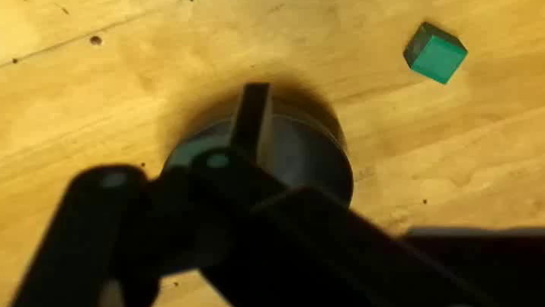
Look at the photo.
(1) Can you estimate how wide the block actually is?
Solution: 5.1 cm.
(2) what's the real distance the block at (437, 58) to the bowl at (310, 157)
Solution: 14.5 cm.
